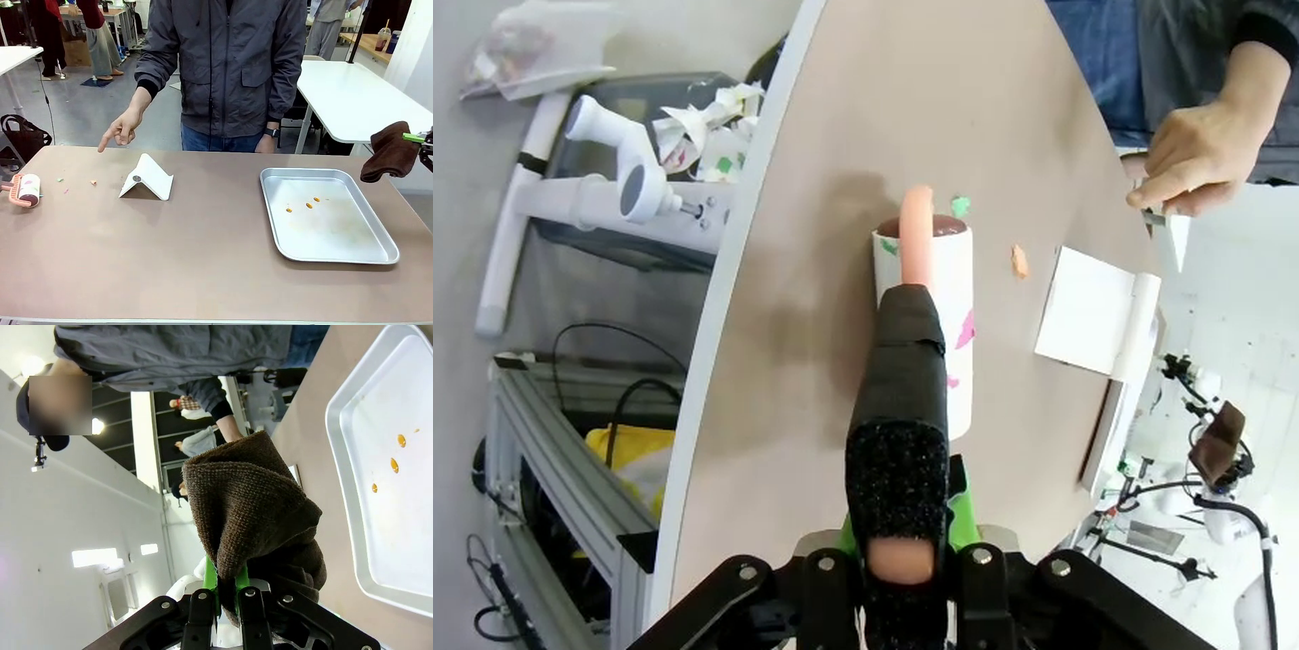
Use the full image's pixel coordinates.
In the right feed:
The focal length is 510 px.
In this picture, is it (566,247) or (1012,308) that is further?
(566,247)

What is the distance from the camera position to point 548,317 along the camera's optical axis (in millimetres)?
847

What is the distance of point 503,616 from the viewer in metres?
0.64

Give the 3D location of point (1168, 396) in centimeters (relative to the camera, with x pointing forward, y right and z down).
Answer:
(308.2, 206.8, 48.3)

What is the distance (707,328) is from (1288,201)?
372.0 centimetres

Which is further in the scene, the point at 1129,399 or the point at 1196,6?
the point at 1129,399

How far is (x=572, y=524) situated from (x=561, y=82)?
71.4 cm

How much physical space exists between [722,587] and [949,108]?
0.26 metres

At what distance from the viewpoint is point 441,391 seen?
68.9 centimetres

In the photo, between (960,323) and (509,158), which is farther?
(509,158)

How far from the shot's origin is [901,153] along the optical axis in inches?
9.68

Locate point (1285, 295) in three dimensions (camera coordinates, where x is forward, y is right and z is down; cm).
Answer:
(284.3, 302.5, -22.4)

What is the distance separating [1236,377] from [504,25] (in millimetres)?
4139

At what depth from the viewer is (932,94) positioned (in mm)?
254

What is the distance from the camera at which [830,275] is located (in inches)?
9.02

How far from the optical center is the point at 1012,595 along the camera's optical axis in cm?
9.0

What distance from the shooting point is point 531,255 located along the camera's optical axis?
2.634 feet
